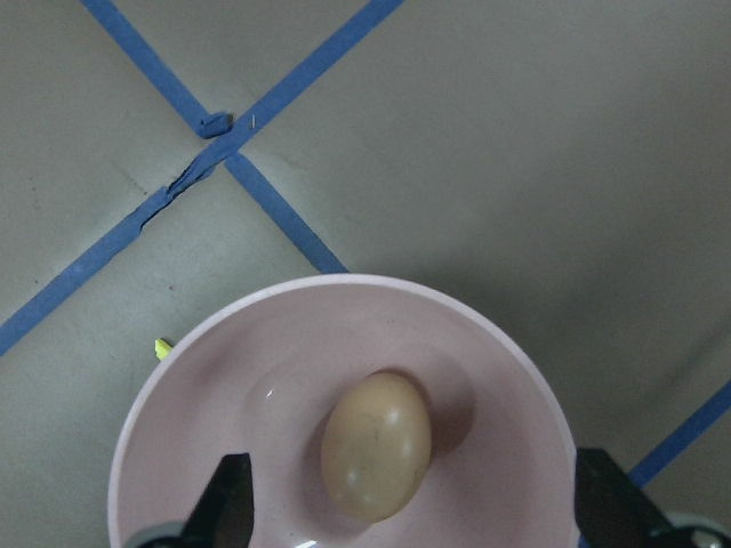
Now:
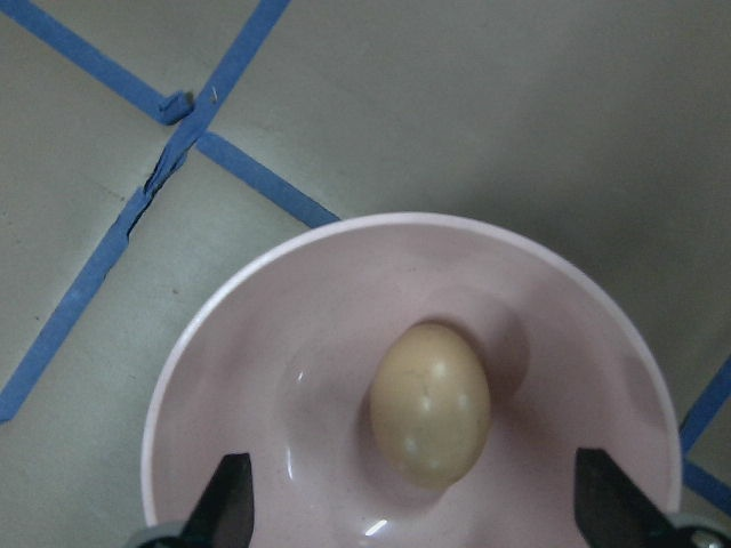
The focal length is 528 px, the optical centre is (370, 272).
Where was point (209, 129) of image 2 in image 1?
[240, 151]
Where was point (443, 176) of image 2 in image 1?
[436, 244]
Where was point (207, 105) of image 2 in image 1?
[243, 129]
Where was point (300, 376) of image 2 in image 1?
[269, 393]
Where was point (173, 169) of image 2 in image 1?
[198, 178]
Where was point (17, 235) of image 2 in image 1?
[38, 201]
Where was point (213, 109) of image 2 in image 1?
[248, 134]
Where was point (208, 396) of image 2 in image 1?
[184, 394]
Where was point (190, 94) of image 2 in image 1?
[231, 116]
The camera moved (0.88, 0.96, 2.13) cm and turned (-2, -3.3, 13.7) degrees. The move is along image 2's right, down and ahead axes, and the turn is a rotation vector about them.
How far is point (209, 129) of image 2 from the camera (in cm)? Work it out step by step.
In image 1: (240, 151)
Lens distortion: small
With the camera's turn undone = (240, 151) rotated by (2, 3.3, -13.7) degrees = (244, 164)
Shift in x = 244 - 209 = 35 px
Pixels from centre = 244 - 370 = -126 px
Depth = (focal length * move right - pixels from centre * move ahead) / shift = (528 * 0.88 - (-126) * 2.13) / 35 = (464.64 - (-268.38)) / 35 = 733.02 / 35 = 20.9 cm
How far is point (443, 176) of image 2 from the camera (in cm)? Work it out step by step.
In image 1: (436, 244)
Lens distortion: small
With the camera's turn undone = (436, 244) rotated by (2, 3.3, -13.7) degrees = (456, 207)
Shift in y = 207 - 176 = 31 px
Pixels from centre = 207 - 272 = -65 px
Depth = (focal length * move down - pixels from centre * move ahead) / shift = (528 * 0.96 - (-65) * 2.13) / 31 = (506.88 - (-138.45)) / 31 = 645.33 / 31 = 20.8 cm
